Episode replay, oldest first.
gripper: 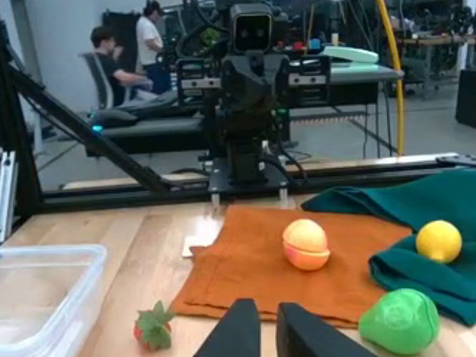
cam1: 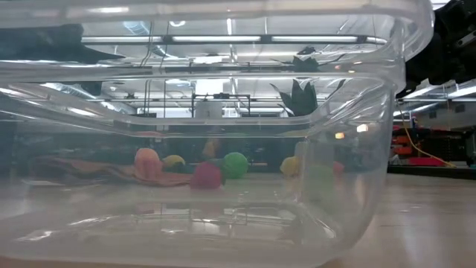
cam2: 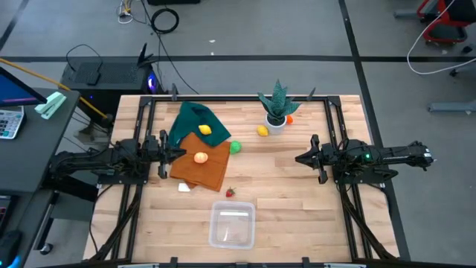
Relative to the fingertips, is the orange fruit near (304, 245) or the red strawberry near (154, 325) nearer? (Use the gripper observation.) the red strawberry
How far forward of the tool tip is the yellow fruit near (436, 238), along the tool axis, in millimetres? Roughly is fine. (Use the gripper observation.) roughly 356 mm
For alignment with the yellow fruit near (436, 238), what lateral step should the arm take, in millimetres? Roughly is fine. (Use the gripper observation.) 219 mm right
